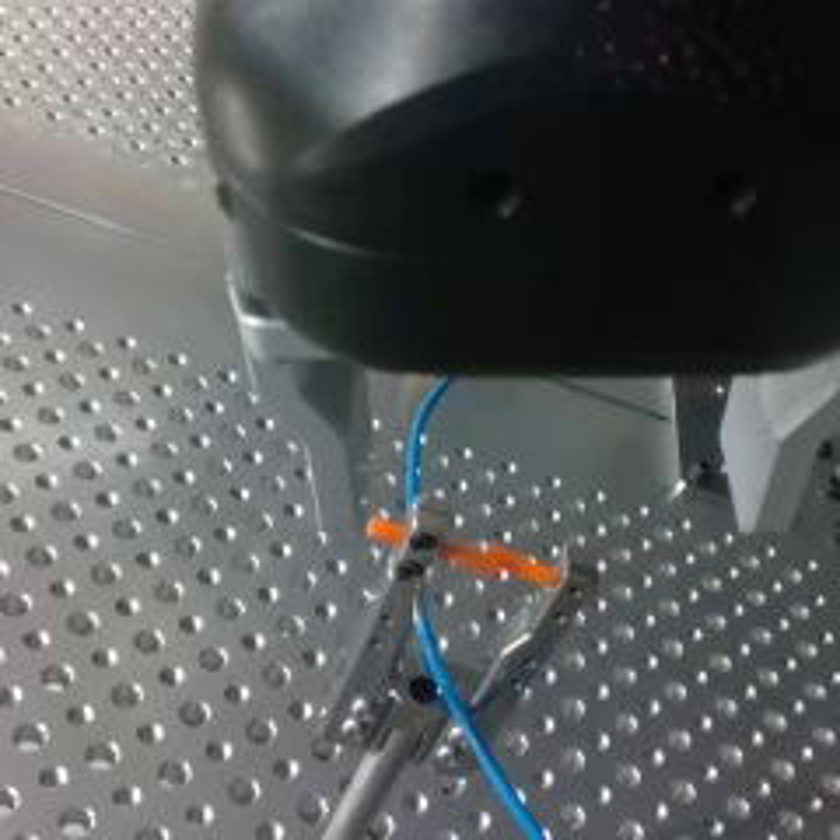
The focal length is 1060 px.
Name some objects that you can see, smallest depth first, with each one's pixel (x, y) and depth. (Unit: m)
metal clamp: [530, 635], 0.182 m
metal clamp: [376, 684], 0.194 m

